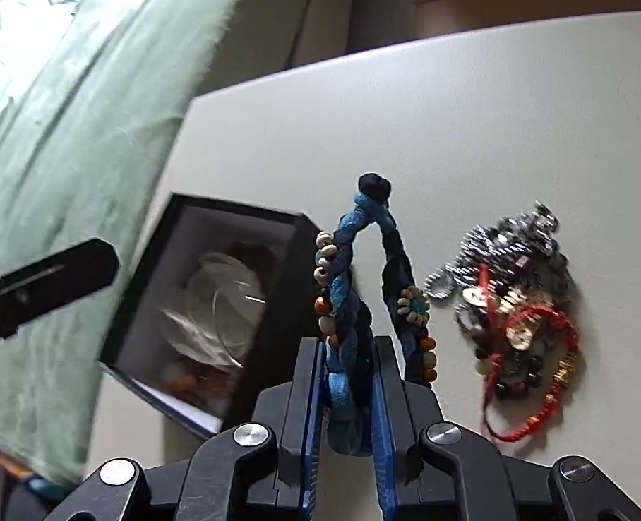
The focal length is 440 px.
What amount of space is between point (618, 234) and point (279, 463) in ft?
0.631

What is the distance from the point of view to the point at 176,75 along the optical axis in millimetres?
454

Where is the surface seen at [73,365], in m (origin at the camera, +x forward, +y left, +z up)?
(0.328, 0.215, -0.093)

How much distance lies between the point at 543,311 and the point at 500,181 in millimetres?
82

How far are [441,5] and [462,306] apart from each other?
1029 mm

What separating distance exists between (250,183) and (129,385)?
0.548ft

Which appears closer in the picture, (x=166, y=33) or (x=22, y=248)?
(x=22, y=248)

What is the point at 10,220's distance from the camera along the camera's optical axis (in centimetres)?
53.8

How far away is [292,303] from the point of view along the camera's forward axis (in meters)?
0.209

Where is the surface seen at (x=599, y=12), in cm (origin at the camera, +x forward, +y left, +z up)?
(71.8, -63.2, 56.0)

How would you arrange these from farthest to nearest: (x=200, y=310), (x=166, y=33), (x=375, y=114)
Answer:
(x=166, y=33) → (x=375, y=114) → (x=200, y=310)

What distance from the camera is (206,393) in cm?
23.9

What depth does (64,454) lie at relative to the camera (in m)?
0.290

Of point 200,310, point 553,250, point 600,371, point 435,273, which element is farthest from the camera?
point 200,310

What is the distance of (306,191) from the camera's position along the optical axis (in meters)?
0.283

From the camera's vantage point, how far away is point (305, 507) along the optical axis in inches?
2.69

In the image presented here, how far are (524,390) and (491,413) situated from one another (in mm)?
19

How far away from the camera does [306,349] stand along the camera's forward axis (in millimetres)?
114

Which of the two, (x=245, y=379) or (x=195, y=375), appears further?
(x=195, y=375)

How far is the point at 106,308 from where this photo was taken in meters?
0.336

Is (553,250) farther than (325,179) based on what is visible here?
No

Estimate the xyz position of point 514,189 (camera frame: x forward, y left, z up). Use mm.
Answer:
(216, -104, 38)

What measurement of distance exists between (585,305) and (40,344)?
453 mm
